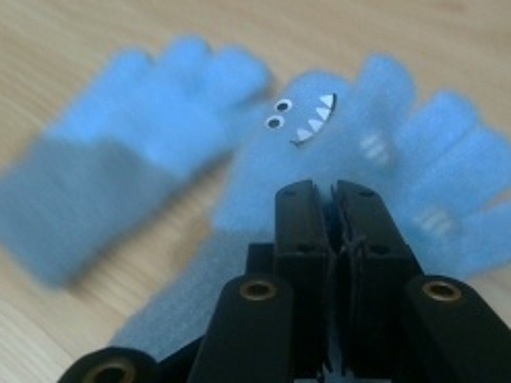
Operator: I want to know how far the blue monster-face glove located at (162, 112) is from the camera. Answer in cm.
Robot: Roughly 19.1 centimetres.
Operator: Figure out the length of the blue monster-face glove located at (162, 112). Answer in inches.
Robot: Looks like 5.1 inches.
